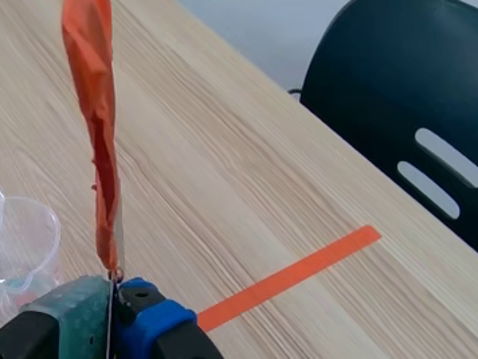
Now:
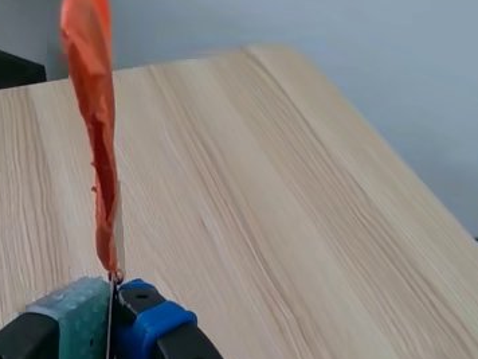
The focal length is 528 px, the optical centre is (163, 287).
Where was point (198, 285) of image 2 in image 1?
[53, 153]
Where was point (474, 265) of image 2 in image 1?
[272, 98]
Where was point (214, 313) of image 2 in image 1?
[69, 170]
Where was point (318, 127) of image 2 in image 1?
[141, 15]
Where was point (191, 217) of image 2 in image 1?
[40, 103]
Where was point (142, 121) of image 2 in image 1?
out of view
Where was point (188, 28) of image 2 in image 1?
out of view
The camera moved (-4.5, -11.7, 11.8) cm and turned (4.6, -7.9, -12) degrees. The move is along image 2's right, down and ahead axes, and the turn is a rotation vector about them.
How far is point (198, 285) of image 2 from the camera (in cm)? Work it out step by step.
Same point in image 1: (53, 153)
Lens distortion: small
With the camera's turn undone = (53, 153) rotated by (-4.6, 7.9, 12) degrees = (153, 187)
Shift in y = 187 - 285 = -98 px
Pixels from centre = 187 - 287 = -100 px
Depth = (focal length · move down - pixels from centre · move ahead) / shift = (528 · (-11.7) - (-100) · 11.8) / (-98) = (-6177.6 - (-1180)) / (-98) = -4997.6 / (-98) = 51.0 cm
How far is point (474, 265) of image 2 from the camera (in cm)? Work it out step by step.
Same point in image 1: (272, 98)
Lens distortion: too large to triangulate
Depth by eye ≈ 51.8 cm
